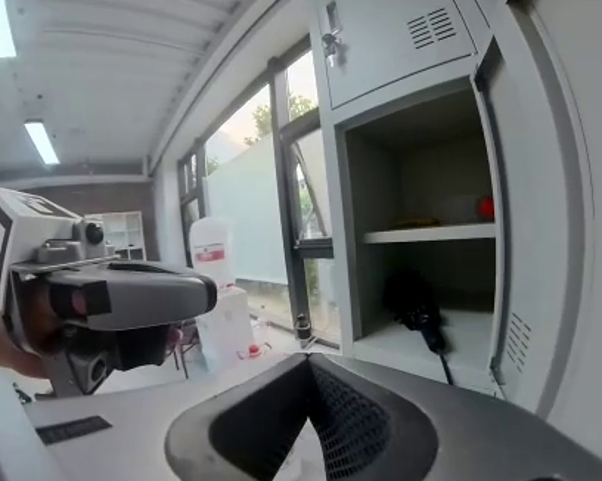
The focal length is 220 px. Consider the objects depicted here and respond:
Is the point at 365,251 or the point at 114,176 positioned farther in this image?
the point at 114,176

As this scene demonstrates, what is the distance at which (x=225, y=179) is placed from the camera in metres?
2.324

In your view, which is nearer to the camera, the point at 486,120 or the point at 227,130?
the point at 486,120

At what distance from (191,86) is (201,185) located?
1210mm

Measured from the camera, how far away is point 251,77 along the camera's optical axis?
67.83 inches

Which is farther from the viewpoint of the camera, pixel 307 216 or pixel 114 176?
pixel 114 176

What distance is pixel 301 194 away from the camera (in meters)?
1.569

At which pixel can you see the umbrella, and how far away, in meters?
[421, 304], 0.422 meters

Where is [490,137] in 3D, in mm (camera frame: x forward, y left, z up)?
(213, -239, 132)

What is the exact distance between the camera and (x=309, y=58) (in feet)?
4.546

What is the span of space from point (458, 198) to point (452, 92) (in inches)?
15.81

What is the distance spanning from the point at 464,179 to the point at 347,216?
0.430 m

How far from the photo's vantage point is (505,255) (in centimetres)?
22.0

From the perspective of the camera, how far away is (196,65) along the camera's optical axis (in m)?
1.716

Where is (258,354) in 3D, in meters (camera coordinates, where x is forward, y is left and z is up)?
(1.249, 0.259, -0.685)

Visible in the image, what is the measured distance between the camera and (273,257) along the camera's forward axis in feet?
5.945

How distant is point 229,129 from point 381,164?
2.184 metres

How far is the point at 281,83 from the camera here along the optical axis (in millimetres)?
1537
